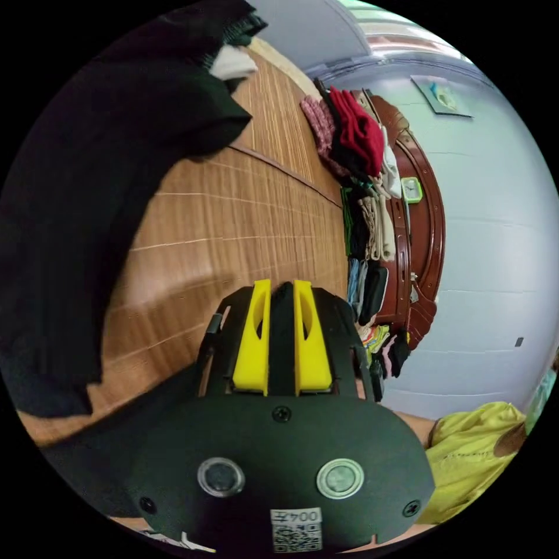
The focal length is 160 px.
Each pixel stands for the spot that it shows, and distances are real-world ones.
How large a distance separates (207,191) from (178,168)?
65 millimetres

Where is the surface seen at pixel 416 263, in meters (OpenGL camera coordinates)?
(1.190, 0.146, -1.145)

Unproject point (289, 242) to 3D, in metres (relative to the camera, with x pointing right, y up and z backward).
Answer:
(0.027, 0.096, -0.427)

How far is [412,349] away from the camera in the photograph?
1229 millimetres

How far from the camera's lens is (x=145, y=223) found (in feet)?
0.57

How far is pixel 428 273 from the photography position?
1099 millimetres

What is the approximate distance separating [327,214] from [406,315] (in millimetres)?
1171

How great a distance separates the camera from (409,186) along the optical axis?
0.98 m

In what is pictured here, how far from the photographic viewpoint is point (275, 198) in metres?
0.38

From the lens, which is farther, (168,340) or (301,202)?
(301,202)

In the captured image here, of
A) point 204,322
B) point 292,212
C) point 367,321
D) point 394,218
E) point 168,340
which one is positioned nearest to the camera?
point 168,340

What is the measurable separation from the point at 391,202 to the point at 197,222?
53.76 inches

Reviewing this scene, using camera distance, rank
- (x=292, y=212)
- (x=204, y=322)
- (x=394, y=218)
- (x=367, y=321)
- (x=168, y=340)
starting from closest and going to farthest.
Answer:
1. (x=168, y=340)
2. (x=204, y=322)
3. (x=292, y=212)
4. (x=367, y=321)
5. (x=394, y=218)

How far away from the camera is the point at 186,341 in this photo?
21.9 cm

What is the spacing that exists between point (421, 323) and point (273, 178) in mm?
1702

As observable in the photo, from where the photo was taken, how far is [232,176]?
0.28m

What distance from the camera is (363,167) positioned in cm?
59.1

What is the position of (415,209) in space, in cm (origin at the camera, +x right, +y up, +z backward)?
(115.2, 60.8, -105.3)

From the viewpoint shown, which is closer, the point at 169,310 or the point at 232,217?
the point at 169,310

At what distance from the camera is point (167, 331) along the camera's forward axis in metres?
0.20

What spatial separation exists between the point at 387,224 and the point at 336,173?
0.38 m

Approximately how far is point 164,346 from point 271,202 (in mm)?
361

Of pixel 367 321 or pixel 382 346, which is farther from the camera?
pixel 382 346
